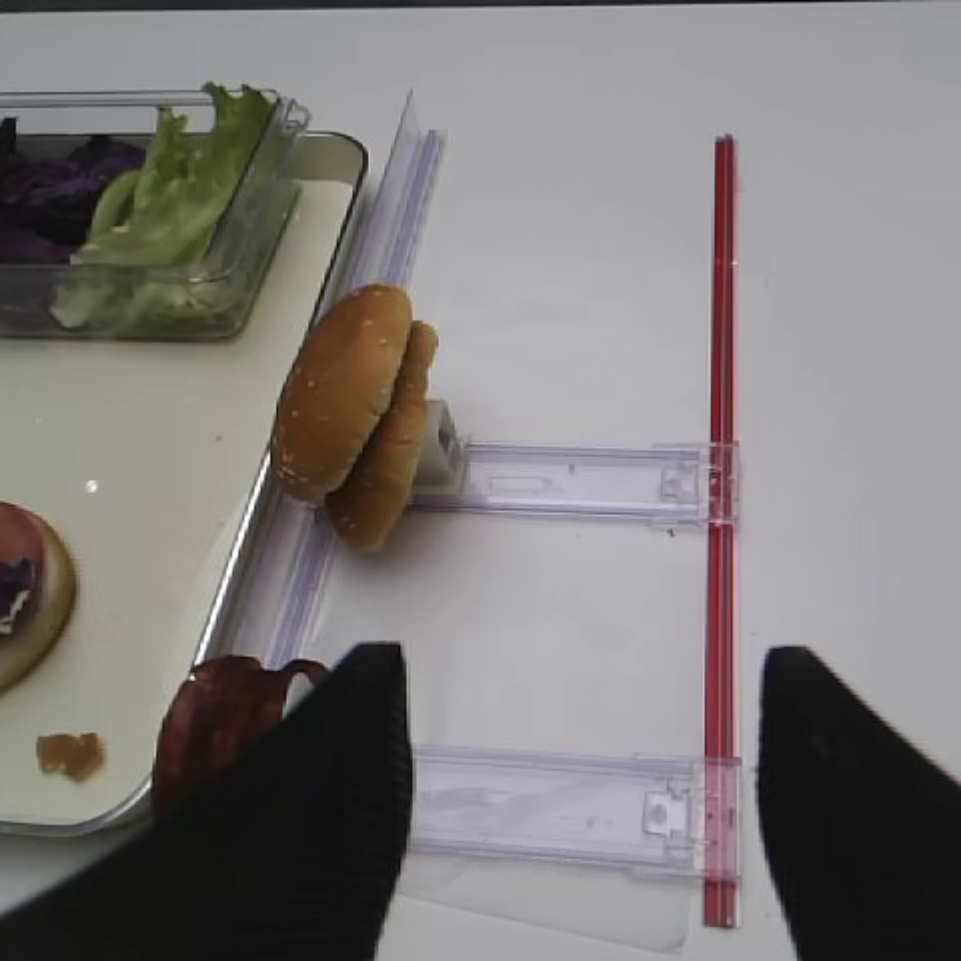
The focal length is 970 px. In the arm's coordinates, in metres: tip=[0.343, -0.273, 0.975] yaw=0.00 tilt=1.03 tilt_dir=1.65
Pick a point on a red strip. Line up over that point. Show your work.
Red strip: at (721, 609)
Spot straight below the gripper: (665, 948)
Offset right in the picture ≈ 0.025 m
Offset up in the picture ≈ 0.103 m
Picture right, in the arm's axes = (cos(yaw), sin(yaw)) = (cos(0.00), sin(0.00)) = (1.000, 0.000)
Picture up, in the arm's axes = (-sin(yaw), cos(yaw)) = (0.000, 1.000)
Move = offset right × picture right + offset up × picture up = 0.025 × (1.000, 0.000) + 0.103 × (0.000, 1.000) = (0.025, 0.103) m
Goal = tip + move = (0.343, -0.273) + (0.025, 0.103) = (0.368, -0.170) m
Length of the move = √(0.025² + 0.103²) = 0.106 m
Lined up already (within 0.02 m)? 0.106 ≥ 0.02, so no
